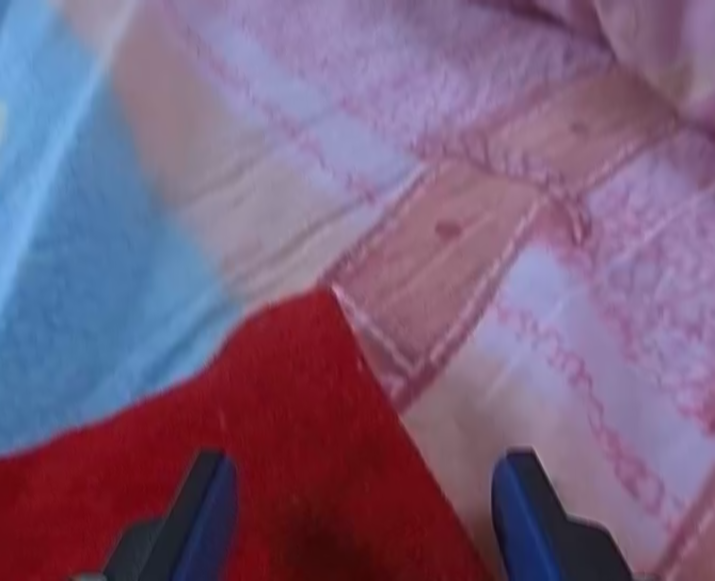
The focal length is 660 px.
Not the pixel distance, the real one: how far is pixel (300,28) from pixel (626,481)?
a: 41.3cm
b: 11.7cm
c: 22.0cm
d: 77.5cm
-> c
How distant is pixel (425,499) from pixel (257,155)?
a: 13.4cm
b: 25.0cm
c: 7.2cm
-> a
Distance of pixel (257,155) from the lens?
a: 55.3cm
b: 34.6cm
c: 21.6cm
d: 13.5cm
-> c
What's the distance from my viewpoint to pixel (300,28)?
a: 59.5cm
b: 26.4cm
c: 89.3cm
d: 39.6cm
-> b
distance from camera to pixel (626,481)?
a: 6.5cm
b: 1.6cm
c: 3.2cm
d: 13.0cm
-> d
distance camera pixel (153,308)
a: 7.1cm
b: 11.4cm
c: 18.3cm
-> c
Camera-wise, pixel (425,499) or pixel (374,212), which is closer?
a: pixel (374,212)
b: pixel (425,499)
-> b
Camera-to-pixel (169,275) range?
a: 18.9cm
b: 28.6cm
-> a
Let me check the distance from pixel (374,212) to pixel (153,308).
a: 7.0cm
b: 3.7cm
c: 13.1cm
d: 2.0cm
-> a
